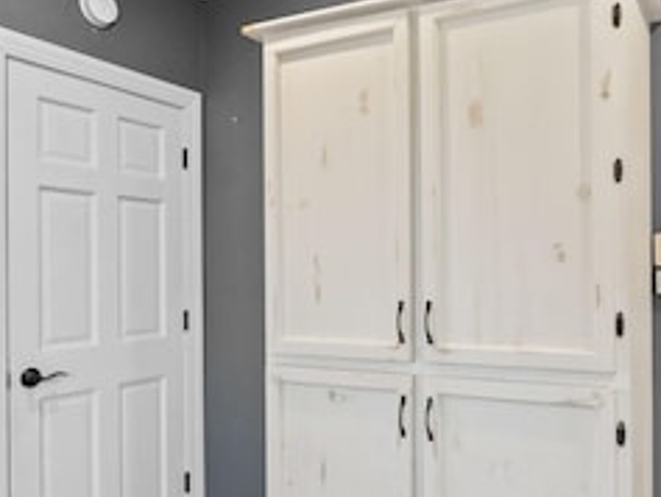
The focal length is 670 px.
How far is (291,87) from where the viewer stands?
227cm

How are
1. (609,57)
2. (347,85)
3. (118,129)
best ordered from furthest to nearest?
(118,129) > (347,85) > (609,57)

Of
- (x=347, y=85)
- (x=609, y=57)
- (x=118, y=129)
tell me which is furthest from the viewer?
(x=118, y=129)

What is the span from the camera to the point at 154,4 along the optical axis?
3.12m

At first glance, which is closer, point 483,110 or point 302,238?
point 483,110

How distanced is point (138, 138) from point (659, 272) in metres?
2.17

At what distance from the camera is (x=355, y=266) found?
2108 mm

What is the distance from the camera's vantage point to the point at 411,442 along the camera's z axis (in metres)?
1.98

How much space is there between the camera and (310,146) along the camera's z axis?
7.28 feet

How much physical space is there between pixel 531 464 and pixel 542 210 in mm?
707

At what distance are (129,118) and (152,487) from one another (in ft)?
5.20

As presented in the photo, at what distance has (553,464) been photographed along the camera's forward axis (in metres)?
1.73

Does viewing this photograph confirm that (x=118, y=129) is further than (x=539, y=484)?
Yes

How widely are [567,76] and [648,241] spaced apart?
0.62 m

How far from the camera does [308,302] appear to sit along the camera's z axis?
2220 mm

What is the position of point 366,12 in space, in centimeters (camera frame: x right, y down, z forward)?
(14, -72, 209)

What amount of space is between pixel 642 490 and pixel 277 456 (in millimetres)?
1177

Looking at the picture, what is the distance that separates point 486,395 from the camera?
1.84 m

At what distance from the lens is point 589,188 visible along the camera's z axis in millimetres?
1683

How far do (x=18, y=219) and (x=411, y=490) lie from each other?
167 cm

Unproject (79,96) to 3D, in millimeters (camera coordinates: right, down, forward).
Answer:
(-916, -573, 2791)

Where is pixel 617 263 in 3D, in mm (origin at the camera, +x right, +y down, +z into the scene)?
(754, 41, 1622)
